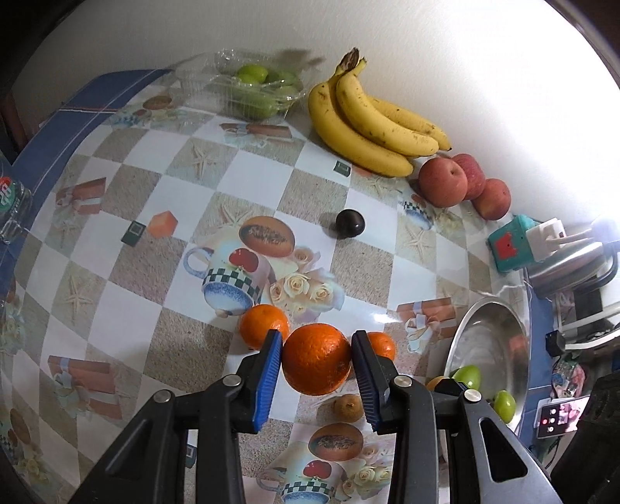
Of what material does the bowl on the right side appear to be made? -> The bowl appears to be made of shiny metal.
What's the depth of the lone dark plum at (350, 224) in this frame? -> ~8.8 inches.
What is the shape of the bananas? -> The bananas are long and curved.
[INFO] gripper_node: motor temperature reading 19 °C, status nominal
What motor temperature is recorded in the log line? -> 19 °C
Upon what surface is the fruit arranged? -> A table with a checkered covering
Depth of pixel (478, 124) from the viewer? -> ~11.1 inches.
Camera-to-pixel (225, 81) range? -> ~8.2 inches.
